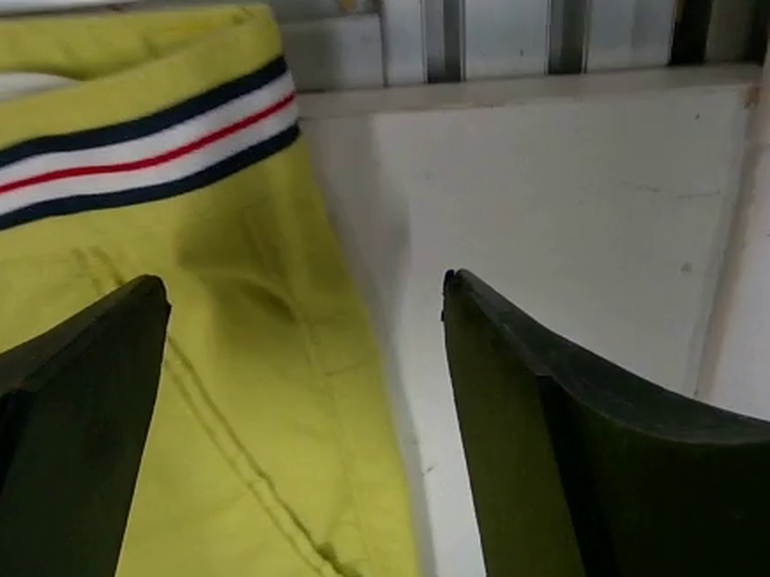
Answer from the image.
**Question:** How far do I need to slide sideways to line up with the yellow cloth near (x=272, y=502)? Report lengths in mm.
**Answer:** 11 millimeters to the left

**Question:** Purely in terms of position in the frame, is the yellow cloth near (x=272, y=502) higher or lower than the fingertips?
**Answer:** lower

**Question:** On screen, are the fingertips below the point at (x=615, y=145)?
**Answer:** yes

